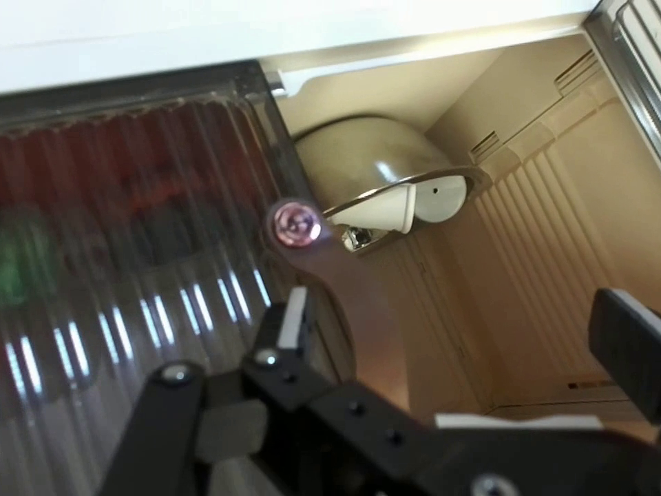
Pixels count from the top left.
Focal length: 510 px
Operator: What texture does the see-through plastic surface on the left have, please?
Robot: Parallel raised ridges
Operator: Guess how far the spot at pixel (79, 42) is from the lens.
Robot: 17.1 centimeters.
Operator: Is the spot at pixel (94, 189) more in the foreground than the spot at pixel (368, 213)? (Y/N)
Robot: Y.
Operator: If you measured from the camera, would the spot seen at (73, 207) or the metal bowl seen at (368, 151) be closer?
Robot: The spot seen at (73, 207).
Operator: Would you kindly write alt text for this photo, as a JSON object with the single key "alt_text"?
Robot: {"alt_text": "A robot or hand-held gripper's view of a tipped metal bowl in a beige compartment, next to a ribbed clear plastic surface and a reddish-brown strap with a round metal fastener."}
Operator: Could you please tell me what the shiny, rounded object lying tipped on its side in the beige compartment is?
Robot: It appears to be a metal bowl.
